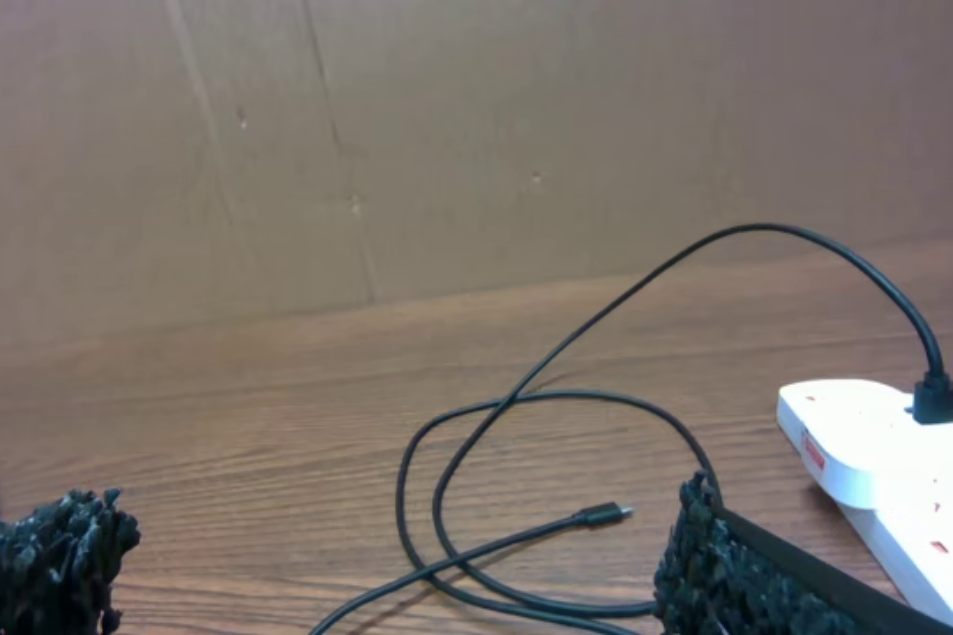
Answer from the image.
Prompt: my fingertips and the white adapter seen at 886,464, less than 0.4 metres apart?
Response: Yes.

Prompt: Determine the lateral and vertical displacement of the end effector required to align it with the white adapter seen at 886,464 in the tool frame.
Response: Right by 0.215 metres; down by 0.092 metres.

